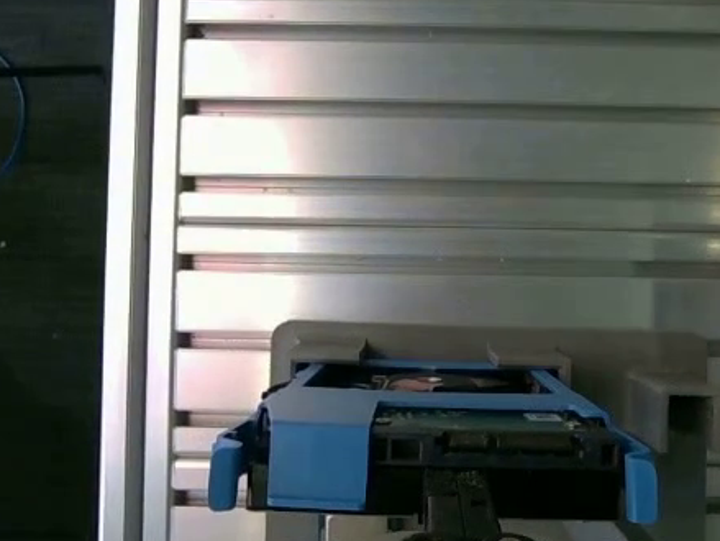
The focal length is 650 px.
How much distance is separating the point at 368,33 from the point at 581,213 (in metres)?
0.14

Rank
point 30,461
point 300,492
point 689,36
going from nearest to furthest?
1. point 300,492
2. point 689,36
3. point 30,461

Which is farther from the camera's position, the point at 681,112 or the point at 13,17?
the point at 13,17

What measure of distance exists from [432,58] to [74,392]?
41.42 inches

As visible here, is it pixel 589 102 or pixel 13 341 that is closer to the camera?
pixel 589 102

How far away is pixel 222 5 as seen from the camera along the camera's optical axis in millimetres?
336

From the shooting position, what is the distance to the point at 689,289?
315 millimetres

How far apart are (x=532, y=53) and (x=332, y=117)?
108 millimetres

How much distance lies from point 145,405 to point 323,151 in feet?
0.52

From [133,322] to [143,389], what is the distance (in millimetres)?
35

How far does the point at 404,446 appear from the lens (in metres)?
0.18

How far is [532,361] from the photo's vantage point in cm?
28.4

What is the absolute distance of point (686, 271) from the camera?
0.32 metres

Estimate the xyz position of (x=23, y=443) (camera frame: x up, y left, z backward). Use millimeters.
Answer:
(-298, 579, -1185)

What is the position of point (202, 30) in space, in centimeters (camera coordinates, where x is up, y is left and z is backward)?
(12.6, 8.2, -34.1)

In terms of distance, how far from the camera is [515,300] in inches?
12.70

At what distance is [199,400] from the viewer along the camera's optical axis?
0.34 m

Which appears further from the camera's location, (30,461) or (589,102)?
(30,461)

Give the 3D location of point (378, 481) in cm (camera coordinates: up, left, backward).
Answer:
(-5.6, -0.5, -17.5)

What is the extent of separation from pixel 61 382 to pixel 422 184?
1.04 metres

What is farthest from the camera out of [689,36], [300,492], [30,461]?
[30,461]

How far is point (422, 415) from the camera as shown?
0.655 ft

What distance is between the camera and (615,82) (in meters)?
0.32
